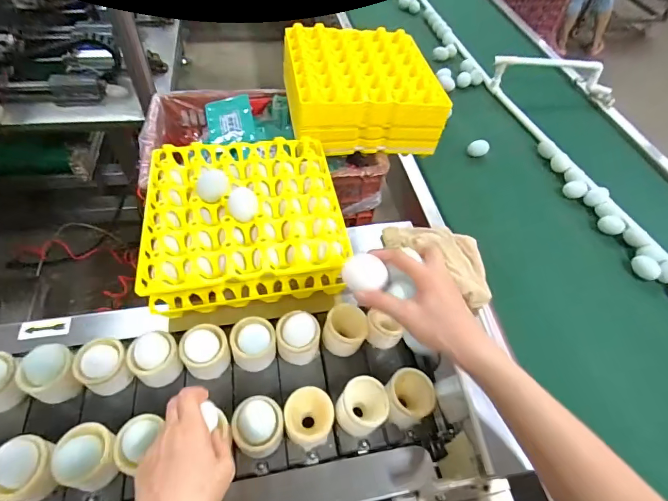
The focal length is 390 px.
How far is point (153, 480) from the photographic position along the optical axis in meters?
0.348

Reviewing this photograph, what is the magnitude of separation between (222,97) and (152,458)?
2.433 feet

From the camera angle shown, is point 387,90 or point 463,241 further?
point 387,90

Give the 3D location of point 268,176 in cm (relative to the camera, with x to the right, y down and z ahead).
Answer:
(-11.1, -12.6, 67.0)

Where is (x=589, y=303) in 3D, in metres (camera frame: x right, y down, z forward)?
(0.546, 0.114, 0.841)

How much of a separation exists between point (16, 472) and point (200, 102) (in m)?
0.748

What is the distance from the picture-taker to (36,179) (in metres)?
1.494

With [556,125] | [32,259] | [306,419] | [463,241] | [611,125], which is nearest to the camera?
[306,419]

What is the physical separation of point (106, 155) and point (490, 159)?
1.381 m

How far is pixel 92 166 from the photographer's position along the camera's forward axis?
1.479 meters

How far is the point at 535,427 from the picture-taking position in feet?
1.125

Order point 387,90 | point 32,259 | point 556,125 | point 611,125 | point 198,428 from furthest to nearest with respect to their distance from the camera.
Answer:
point 32,259
point 556,125
point 611,125
point 387,90
point 198,428

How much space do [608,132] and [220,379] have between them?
4.441 feet

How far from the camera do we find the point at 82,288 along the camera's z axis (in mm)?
1728

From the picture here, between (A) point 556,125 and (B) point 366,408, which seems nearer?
(B) point 366,408

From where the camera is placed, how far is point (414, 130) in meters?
0.779

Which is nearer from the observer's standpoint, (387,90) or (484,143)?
(387,90)

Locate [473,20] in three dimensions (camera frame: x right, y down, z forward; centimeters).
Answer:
(60.8, -100.1, 172.1)

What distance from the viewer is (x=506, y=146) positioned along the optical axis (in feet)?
3.556

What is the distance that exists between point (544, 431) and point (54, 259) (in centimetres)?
187.3

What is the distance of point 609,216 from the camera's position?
0.945 meters

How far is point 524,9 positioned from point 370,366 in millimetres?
2595

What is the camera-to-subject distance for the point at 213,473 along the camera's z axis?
360 mm
